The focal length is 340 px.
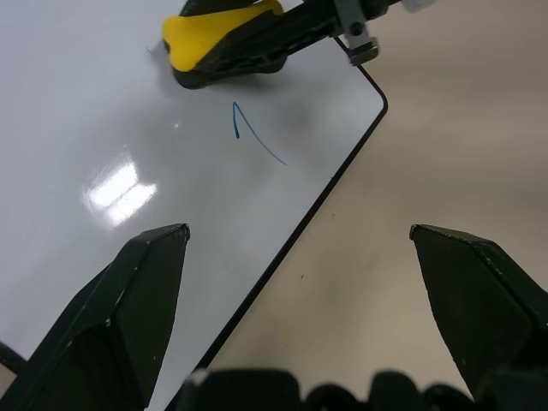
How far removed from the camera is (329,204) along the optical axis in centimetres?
22.7

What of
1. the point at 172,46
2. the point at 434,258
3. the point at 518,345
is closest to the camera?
the point at 518,345

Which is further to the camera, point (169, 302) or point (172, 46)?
point (172, 46)

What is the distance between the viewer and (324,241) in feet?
0.707

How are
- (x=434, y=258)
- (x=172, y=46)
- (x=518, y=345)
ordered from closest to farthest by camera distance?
(x=518, y=345), (x=434, y=258), (x=172, y=46)

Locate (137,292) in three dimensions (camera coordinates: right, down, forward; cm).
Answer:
(-2.7, 1.7, 6.5)

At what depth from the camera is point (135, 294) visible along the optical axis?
0.064 m

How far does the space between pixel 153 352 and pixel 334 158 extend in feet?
0.603

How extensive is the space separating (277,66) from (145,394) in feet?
0.539

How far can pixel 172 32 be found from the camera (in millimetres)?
171

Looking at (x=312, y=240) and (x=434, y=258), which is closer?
(x=434, y=258)

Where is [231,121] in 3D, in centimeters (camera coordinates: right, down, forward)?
(-2.5, -5.1, 19.9)

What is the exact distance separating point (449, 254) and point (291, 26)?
0.120 metres

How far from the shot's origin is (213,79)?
0.186 meters

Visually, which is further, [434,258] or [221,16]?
[221,16]

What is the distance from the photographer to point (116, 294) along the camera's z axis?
6.2 cm

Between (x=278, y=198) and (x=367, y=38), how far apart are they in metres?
0.097

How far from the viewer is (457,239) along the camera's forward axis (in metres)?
0.080

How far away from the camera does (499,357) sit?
66mm

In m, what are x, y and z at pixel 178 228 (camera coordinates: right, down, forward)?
(-0.028, 0.006, 0.098)

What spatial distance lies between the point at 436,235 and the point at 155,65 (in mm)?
171

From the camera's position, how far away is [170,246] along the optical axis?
0.086 m

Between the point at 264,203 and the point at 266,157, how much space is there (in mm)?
29
